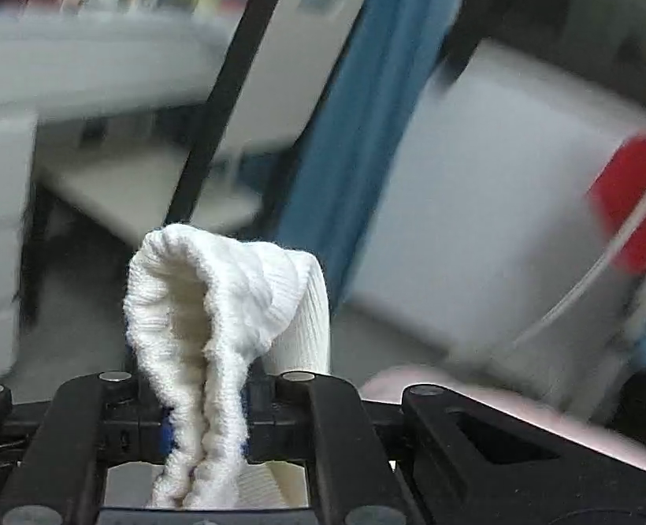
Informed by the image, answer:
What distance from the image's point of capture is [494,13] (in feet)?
5.57

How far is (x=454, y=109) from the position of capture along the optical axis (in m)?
1.76

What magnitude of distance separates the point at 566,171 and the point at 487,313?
511mm

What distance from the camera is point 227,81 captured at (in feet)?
3.46

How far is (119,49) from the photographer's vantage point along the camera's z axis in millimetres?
975

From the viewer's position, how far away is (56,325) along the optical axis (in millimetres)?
1493

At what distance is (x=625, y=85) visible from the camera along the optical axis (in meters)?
1.57

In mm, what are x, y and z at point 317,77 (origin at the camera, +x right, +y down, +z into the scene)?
(-4, -401, 1267)

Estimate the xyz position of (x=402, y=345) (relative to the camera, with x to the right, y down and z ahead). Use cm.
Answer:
(26.7, 27.3, 195.0)

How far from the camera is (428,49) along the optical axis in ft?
5.39

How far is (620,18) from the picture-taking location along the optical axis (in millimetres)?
1533

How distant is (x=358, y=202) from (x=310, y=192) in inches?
6.14

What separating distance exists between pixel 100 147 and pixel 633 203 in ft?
4.47

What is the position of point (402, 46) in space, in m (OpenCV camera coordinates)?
(0.245, -0.615, 1.647)

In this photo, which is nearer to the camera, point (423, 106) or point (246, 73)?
point (246, 73)

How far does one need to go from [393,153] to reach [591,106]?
62.7 centimetres

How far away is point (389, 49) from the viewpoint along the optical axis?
167.3 cm

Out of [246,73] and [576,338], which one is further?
[576,338]

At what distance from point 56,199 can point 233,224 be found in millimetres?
416

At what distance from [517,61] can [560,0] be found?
0.831ft

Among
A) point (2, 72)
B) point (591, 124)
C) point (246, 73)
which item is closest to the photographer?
point (2, 72)

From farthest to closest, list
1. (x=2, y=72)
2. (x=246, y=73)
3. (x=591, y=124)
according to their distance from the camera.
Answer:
(x=591, y=124) > (x=246, y=73) > (x=2, y=72)

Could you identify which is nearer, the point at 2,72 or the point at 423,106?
the point at 2,72
